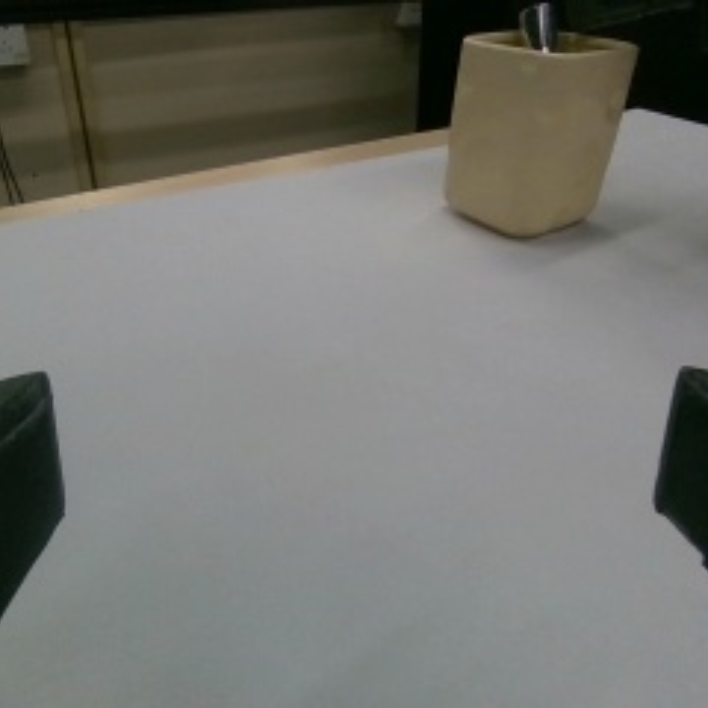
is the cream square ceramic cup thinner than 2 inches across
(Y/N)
N

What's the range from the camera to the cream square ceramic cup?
About 14 inches from the camera.

